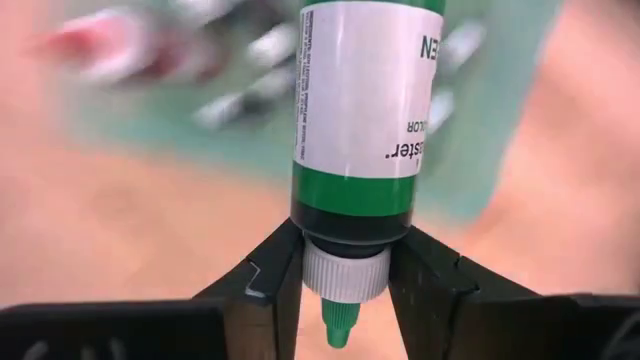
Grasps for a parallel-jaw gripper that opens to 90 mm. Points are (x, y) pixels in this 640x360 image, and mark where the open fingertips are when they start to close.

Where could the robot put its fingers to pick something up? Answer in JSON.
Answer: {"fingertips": [[268, 80], [288, 25]]}

